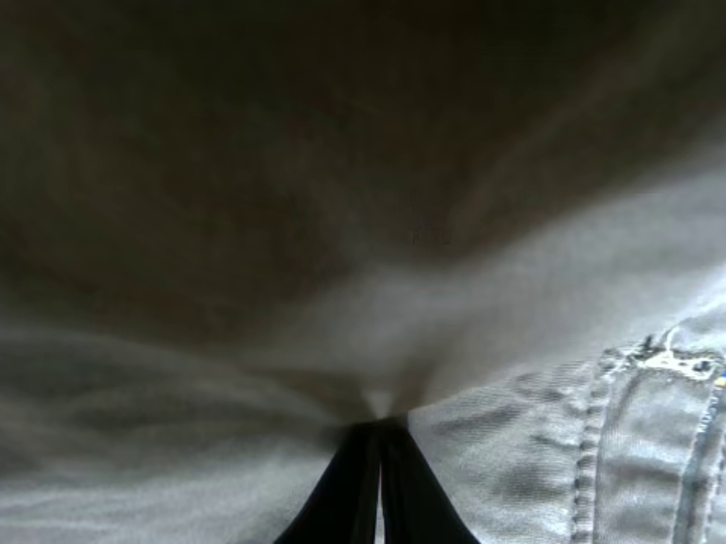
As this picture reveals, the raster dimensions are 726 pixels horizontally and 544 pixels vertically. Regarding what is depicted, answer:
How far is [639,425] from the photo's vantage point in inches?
3.95

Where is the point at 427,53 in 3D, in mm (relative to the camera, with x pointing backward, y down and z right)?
(-66, -29, 9)

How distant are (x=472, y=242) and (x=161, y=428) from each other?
0.074 metres

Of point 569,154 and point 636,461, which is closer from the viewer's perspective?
point 569,154

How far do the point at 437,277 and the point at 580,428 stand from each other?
0.159 ft

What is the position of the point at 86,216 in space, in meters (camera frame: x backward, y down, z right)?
(-0.075, -0.008, -0.041)

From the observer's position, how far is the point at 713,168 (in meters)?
0.078

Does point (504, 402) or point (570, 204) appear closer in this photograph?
point (570, 204)

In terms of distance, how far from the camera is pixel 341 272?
0.279 feet

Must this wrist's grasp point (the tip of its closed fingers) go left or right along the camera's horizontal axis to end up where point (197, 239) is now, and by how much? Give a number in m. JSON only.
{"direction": "left", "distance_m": 0.029}

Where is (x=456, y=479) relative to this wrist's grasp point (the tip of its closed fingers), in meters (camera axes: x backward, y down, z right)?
(-0.016, 0.014, 0.018)

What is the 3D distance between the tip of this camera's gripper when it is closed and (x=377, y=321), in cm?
2.5

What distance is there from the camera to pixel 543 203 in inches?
3.13

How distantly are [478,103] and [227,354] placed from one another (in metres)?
0.063

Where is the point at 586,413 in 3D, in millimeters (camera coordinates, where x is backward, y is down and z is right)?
(-102, 30, 47)

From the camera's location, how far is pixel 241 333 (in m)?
0.091

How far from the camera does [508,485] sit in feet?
0.347

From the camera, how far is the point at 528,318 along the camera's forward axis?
95 millimetres

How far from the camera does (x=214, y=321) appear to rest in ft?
0.291

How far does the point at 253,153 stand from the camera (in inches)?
2.79

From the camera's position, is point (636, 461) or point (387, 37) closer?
point (387, 37)
